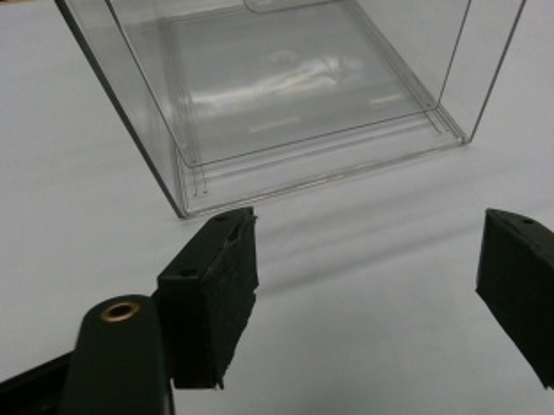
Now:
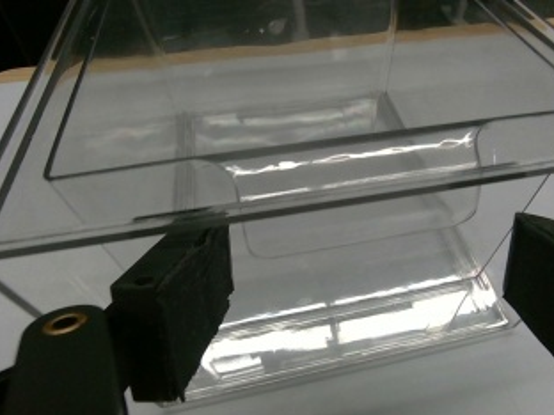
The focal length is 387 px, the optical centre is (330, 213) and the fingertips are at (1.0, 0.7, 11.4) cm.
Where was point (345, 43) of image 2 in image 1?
out of view
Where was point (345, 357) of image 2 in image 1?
[330, 174]
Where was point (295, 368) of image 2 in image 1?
[289, 185]
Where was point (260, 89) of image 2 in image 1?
out of view
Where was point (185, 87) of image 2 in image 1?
out of view
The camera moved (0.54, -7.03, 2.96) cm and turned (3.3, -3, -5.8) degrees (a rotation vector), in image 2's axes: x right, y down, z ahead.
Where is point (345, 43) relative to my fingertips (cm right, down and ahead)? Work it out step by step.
Same point in image 1: out of view, so can't triangulate
Depth by eye ≈ 25.3 cm
Right of the camera = (x - centre x) * depth / focal length = (345 - 330) * 25.3 / 387 = 1.0 cm
Down from the camera = (y - centre y) * depth / focal length = (43 - 213) * 25.3 / 387 = -11.1 cm
From the fingertips = (right, down, depth) - fingertips = (1.0, -11.1, 25.3) - (1.0, 0.7, 11.4) = (0.0, -11.8, 13.9) cm
Would the fingertips close on that exact spot? no
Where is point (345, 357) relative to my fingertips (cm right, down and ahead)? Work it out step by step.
Same point in image 1: (330, 174)
Lens distortion: small
Corrected for the turn = (330, 174) rotated by (-3.3, 3, 5.8) degrees = (353, 198)
Shift in y = 198 - 357 = -159 px
Pixels from centre = 198 - 213 = -15 px
Depth = (focal length * move down - pixels from centre * move ahead) / shift = (387 * (-7.03) - (-15) * 2.96) / (-159) = (-2720.61 - (-44.4)) / (-159) = -2676.21 / (-159) = 16.8 cm
Right of the camera = (x - centre x) * depth / focal length = (345 - 330) * 16.8 / 387 = 0.7 cm
Down from the camera = (y - centre y) * depth / focal length = (357 - 213) * 16.8 / 387 = 6.3 cm
From the fingertips = (right, down, depth) - fingertips = (0.7, 6.3, 16.8) - (1.0, 0.7, 11.4) = (-0.3, 5.6, 5.4) cm
Would the fingertips close on that exact spot? no
